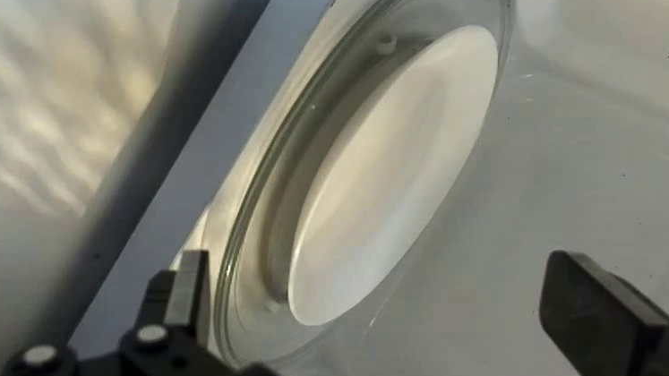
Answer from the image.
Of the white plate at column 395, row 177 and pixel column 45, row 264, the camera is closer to pixel column 45, row 264.
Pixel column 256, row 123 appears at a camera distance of 0.26 m.
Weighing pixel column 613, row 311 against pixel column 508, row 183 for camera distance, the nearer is pixel column 613, row 311.
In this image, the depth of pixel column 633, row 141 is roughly 0.45 m.
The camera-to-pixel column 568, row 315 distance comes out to 0.16 m.
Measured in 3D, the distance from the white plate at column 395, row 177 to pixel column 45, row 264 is 0.21 m.
